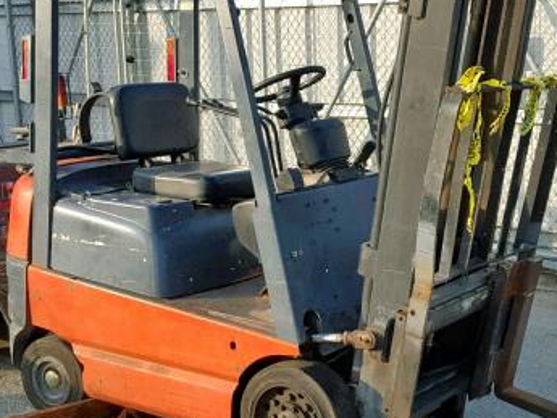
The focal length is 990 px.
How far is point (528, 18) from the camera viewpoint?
4.10 metres

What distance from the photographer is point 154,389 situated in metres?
4.65

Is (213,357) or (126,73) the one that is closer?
(213,357)

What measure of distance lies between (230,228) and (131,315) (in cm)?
67

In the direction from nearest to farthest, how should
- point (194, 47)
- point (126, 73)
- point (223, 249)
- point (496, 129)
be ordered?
1. point (496, 129)
2. point (223, 249)
3. point (194, 47)
4. point (126, 73)

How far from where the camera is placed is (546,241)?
8.54m

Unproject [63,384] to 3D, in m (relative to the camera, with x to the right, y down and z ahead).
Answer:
(-1.09, 0.89, 5.10)

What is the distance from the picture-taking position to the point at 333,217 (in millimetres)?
4576

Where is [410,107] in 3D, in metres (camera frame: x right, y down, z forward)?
(0.54, -0.42, 4.04)

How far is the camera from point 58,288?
497 centimetres

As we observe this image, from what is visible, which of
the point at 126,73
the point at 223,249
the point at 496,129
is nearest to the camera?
the point at 496,129

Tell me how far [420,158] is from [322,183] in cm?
76

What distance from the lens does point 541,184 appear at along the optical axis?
14.9 ft

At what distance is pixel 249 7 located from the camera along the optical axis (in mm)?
9941

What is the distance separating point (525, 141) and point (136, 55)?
23.1 feet

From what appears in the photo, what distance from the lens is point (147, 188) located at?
507cm

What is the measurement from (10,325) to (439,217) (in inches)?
99.0

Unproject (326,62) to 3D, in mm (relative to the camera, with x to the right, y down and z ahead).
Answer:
(468, -1419, 9542)

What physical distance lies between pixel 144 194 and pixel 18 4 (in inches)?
321

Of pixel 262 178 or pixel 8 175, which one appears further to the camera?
pixel 8 175

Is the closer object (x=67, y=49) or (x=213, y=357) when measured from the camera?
(x=213, y=357)

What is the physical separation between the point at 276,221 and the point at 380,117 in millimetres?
1194

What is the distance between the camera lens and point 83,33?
9991mm
